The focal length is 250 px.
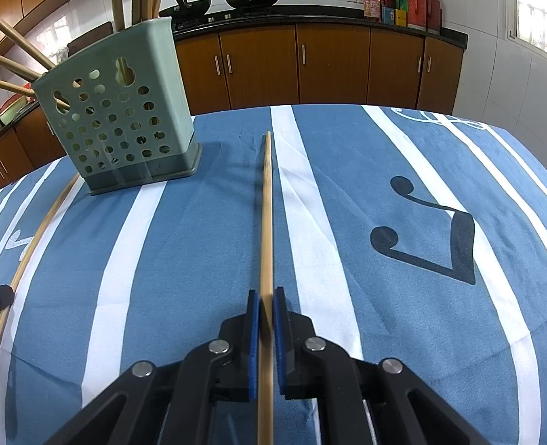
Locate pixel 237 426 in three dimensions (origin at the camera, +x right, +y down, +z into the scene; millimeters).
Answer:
(-15, 91, 82)

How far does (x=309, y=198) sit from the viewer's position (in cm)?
18.1

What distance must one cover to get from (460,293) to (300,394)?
0.121 m

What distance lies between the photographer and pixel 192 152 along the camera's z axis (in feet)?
0.696

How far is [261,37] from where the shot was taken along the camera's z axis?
0.965 meters

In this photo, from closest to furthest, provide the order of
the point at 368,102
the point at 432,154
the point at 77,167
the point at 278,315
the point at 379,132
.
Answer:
1. the point at 278,315
2. the point at 77,167
3. the point at 432,154
4. the point at 379,132
5. the point at 368,102

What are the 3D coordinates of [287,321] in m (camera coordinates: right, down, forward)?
(0.006, 0.038, 0.090)

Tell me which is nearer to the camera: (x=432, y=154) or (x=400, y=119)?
(x=432, y=154)

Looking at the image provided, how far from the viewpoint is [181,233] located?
0.538ft

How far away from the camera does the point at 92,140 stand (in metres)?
0.169

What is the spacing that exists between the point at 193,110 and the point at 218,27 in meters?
0.480

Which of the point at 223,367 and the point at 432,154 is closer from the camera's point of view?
the point at 223,367

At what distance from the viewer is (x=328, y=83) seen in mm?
1185

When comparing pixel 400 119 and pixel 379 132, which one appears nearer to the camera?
pixel 379 132

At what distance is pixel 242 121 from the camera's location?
0.281 meters

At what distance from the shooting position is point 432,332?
10.4cm

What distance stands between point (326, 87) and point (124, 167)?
1.295 meters

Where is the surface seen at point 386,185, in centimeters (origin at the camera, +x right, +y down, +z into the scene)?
(9.3, -3.1, 18.8)

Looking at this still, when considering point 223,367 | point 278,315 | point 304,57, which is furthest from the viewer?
point 304,57

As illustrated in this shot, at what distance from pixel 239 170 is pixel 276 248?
90 mm

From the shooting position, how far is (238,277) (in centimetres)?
13.8

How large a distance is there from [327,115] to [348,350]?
0.267m

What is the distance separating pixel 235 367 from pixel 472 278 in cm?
15.5
